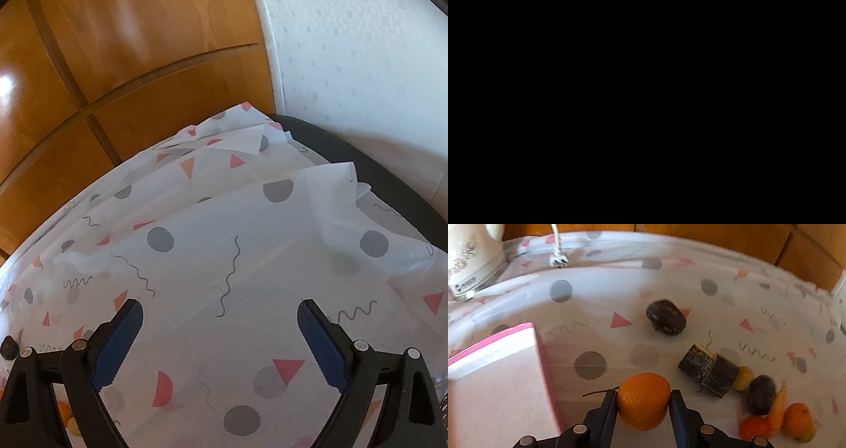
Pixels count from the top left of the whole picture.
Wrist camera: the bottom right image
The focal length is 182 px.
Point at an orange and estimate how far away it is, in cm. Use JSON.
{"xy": [644, 401], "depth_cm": 10.4}
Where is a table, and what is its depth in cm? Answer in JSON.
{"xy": [590, 306], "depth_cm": 20.9}
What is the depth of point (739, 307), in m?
0.253
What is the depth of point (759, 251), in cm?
33.4
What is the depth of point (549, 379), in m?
0.140
